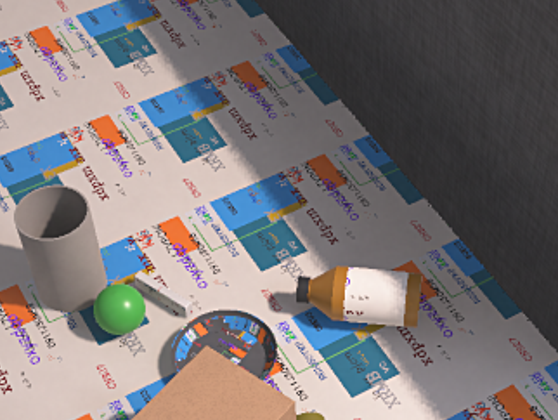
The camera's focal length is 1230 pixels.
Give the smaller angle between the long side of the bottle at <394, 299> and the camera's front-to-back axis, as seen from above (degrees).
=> 78
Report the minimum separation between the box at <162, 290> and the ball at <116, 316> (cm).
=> 2
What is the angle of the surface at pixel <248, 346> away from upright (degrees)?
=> 89
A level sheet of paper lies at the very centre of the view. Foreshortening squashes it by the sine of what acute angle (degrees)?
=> 48
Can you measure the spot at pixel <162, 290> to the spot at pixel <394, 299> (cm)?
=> 27
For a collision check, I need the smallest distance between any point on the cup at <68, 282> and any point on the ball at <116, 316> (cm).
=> 2
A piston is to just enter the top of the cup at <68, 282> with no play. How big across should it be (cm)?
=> 8
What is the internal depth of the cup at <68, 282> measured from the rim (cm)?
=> 12
